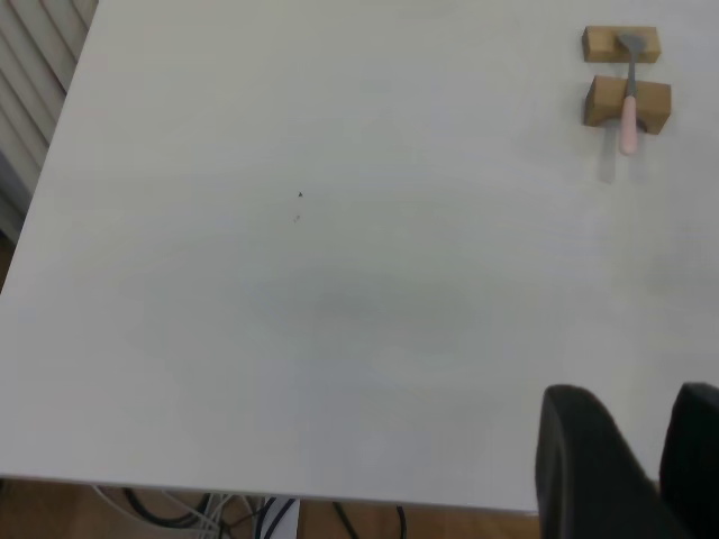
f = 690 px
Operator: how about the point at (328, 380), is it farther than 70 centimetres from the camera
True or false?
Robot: false
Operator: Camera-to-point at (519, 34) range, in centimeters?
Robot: About 63.6 centimetres from the camera.
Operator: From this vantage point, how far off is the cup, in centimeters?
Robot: I can't see the cup here.
